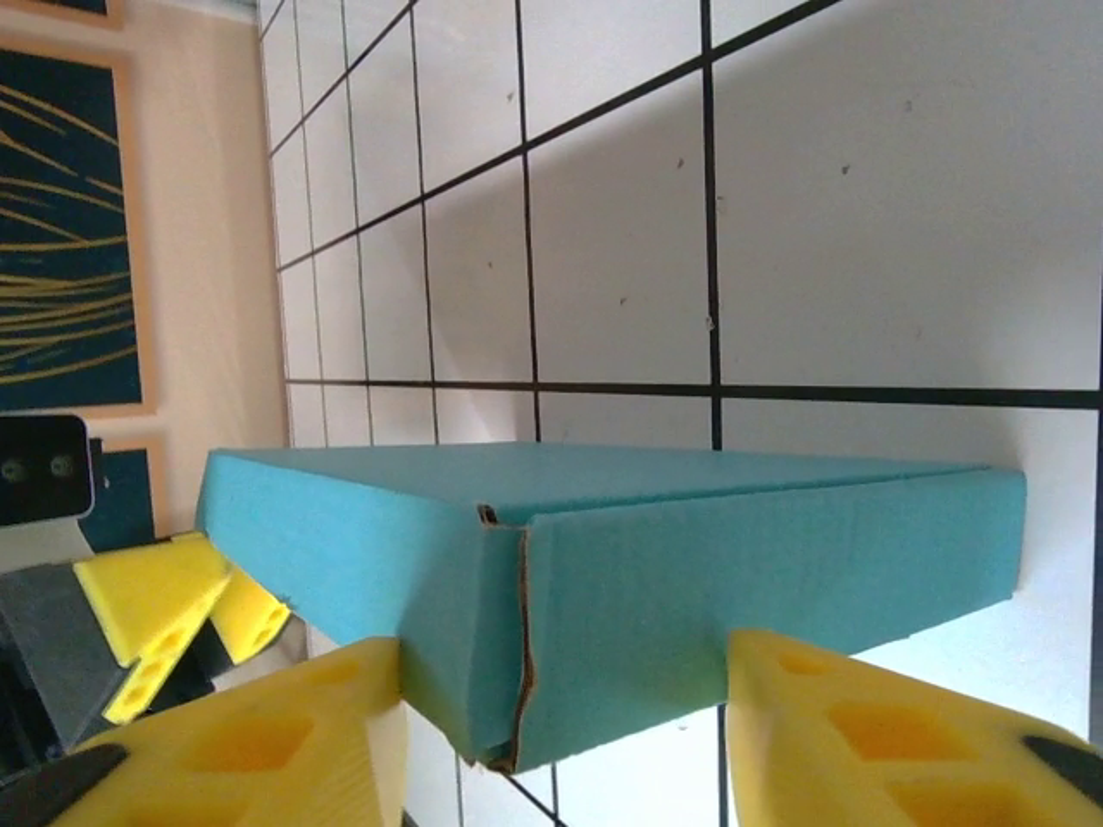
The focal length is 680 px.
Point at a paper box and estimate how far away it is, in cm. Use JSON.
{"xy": [564, 586], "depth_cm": 8.1}
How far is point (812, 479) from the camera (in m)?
0.115
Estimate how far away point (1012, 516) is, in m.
0.142
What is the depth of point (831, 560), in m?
0.110
